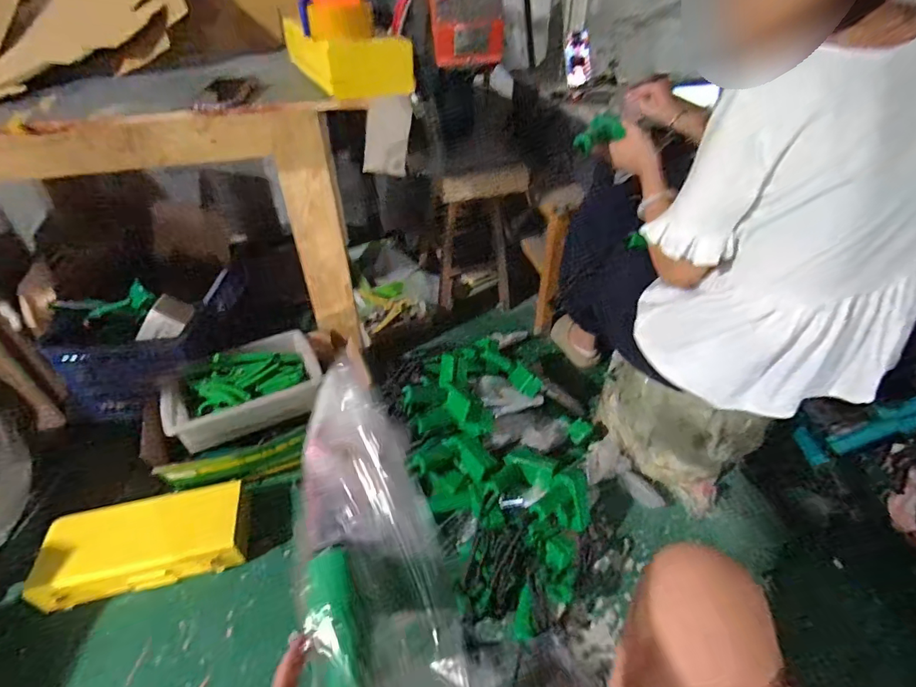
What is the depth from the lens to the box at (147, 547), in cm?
92.0
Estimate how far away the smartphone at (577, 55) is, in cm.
137.1
